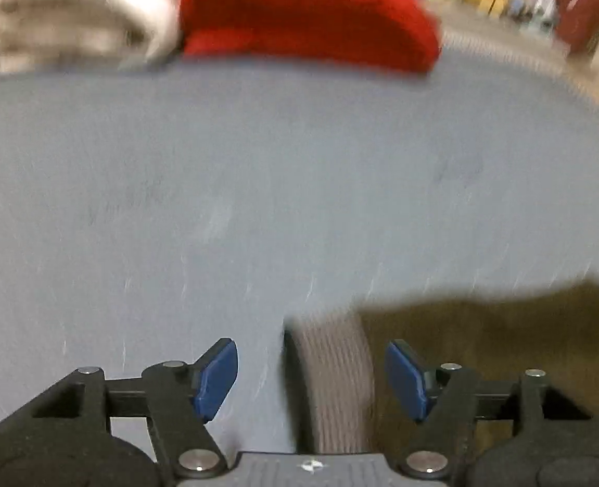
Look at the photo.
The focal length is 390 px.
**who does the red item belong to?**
can't tell from the photo

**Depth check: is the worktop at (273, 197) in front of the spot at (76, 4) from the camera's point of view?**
Yes.

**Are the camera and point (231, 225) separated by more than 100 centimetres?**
No.

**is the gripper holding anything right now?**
it doesn't look like it's gripping anything, though its open fingers are over the edge of a brown fabric item.

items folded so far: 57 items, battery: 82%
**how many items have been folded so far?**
57 items

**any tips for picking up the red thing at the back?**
pinch it gently and lift slowly

